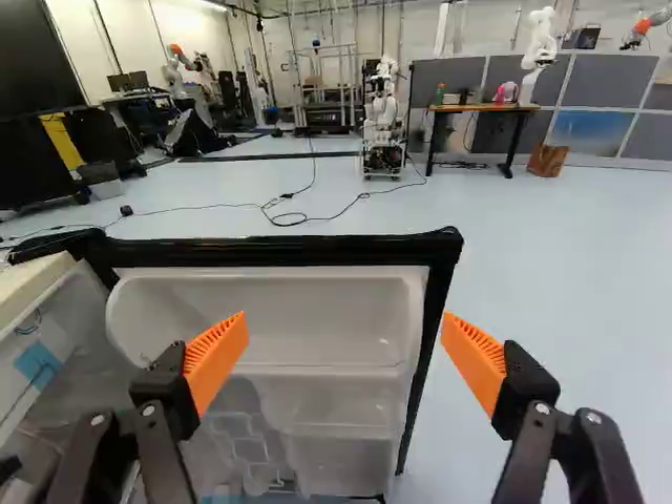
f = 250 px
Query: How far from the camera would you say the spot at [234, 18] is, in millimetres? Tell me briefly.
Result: Roughly 6550 millimeters from the viewpoint.
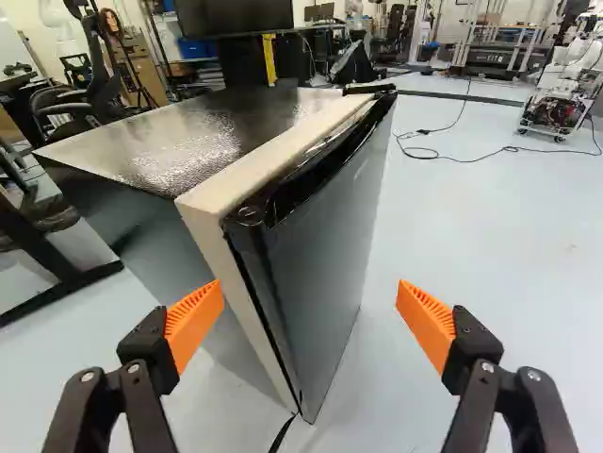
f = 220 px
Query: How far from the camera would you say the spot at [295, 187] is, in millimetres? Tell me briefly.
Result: Roughly 210 millimeters from the viewpoint.
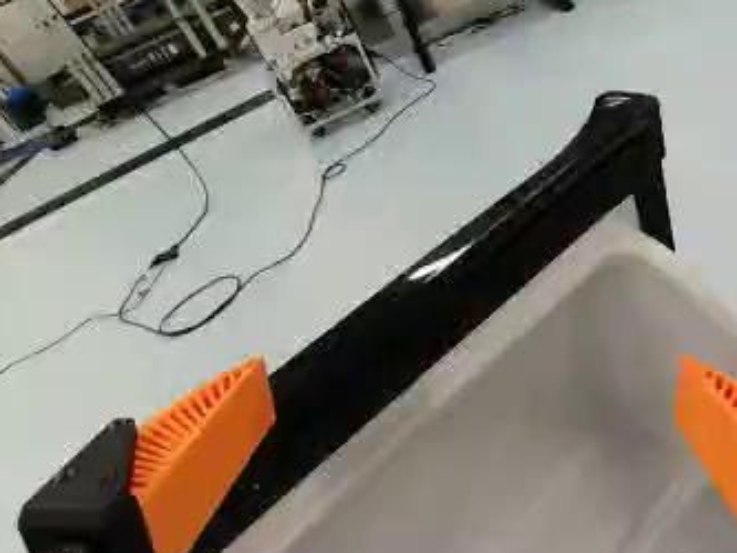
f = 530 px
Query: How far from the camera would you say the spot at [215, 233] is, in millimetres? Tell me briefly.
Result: Roughly 2497 millimeters from the viewpoint.
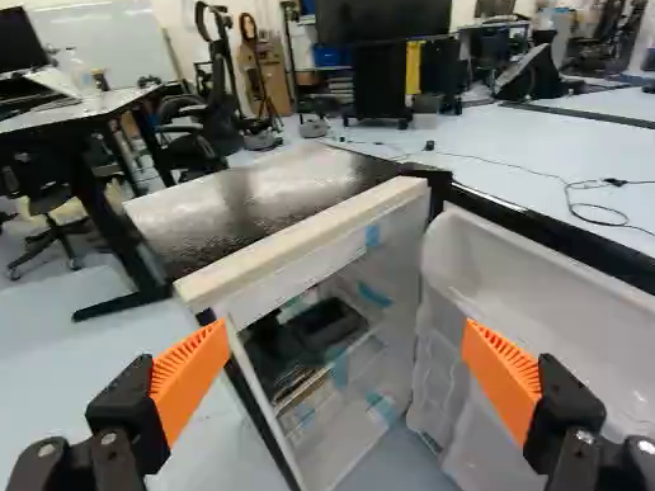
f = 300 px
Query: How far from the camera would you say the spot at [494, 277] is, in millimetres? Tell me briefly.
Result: Roughly 464 millimeters from the viewpoint.
